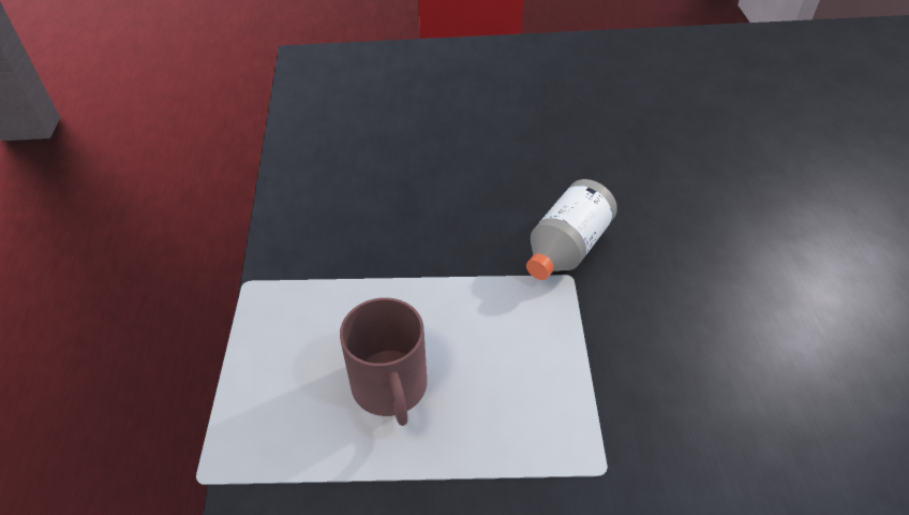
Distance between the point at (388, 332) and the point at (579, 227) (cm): 26.0
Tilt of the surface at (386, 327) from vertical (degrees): 0
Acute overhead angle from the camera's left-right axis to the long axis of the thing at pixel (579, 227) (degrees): 56
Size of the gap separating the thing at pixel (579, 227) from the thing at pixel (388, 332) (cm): 16.9
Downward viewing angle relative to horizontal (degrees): 48
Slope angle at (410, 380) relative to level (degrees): 90
